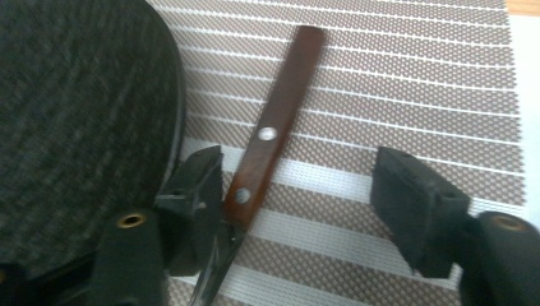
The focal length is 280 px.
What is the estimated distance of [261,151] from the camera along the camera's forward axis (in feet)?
0.374

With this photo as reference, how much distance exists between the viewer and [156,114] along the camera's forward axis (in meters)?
0.110

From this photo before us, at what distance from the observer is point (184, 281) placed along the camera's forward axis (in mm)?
90

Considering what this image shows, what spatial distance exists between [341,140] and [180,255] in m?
0.078

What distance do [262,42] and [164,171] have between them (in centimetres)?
8.7

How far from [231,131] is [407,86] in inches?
3.23

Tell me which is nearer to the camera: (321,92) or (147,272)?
(147,272)

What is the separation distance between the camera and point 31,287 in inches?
2.39

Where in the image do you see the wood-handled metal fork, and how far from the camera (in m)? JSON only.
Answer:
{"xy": [268, 147], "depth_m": 0.114}

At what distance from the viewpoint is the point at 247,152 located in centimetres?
11.3

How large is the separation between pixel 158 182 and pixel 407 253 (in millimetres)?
78

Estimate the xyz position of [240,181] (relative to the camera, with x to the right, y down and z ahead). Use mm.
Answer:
(-11, 11, 105)

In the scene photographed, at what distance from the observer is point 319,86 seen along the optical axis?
13.0cm

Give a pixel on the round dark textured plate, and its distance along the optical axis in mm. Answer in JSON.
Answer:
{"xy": [77, 96], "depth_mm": 129}

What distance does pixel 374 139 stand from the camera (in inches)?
4.57

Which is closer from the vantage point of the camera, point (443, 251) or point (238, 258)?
point (443, 251)

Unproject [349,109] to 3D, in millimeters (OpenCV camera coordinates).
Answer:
(35, -20, 123)

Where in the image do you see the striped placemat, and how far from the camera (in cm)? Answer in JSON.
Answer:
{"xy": [409, 82], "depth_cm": 12.5}

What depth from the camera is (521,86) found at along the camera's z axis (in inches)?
4.65
